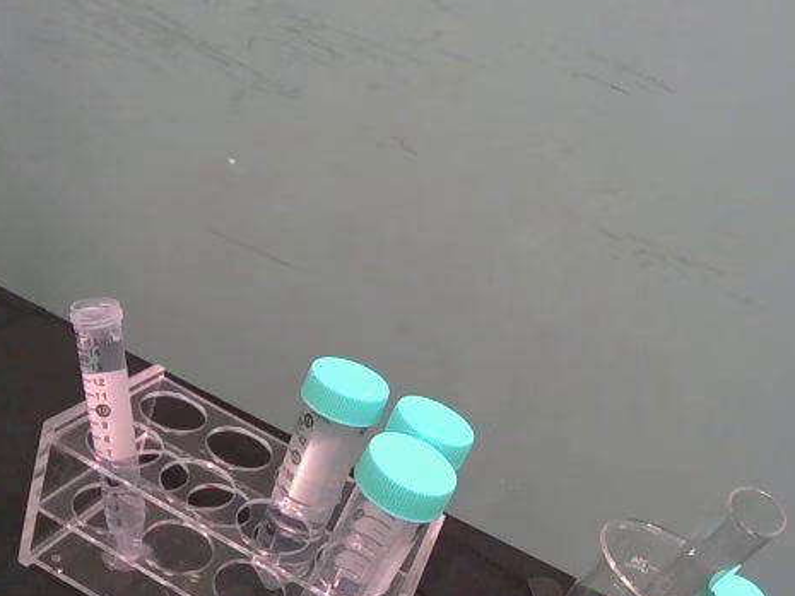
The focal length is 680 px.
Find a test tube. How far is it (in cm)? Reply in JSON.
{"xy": [94, 316], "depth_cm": 24.5}
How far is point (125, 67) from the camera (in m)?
0.764
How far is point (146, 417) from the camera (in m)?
0.315
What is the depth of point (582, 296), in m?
0.705
